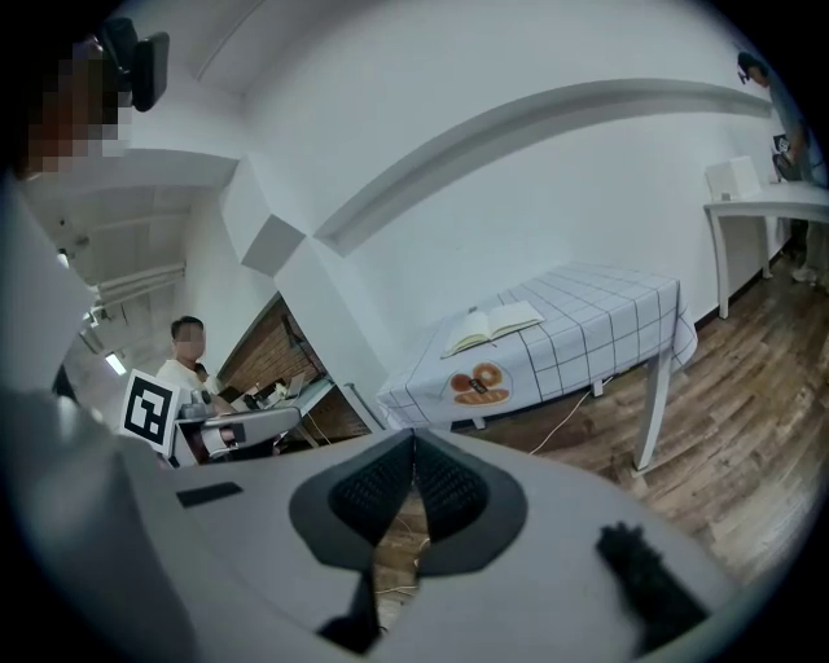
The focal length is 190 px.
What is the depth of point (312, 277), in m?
0.913
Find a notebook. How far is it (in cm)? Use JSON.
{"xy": [496, 325], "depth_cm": 50.6}
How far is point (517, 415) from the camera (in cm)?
108.6
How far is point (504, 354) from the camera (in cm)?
38.8
